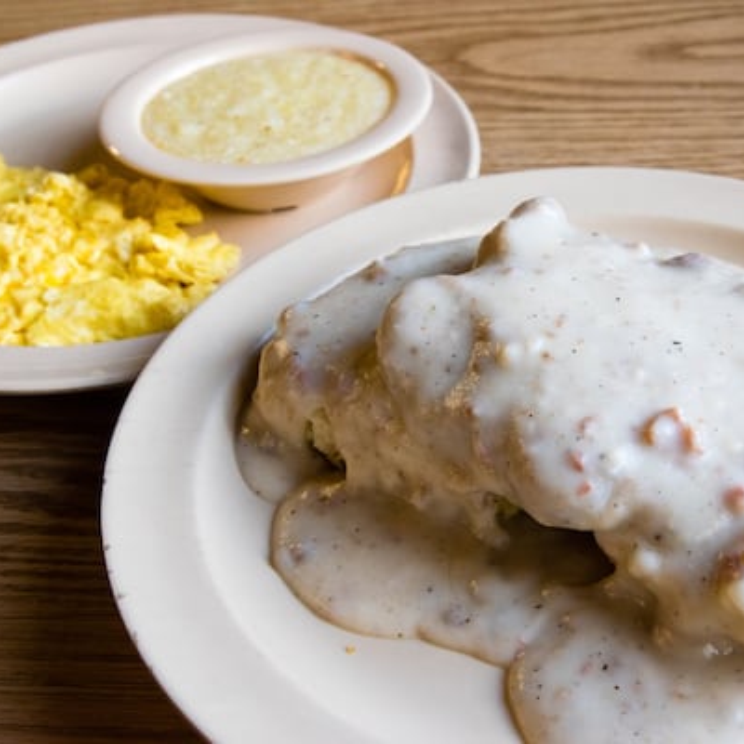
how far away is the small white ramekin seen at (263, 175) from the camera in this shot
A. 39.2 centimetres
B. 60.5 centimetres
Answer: B
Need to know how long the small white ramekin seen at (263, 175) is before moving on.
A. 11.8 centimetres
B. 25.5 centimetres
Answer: A
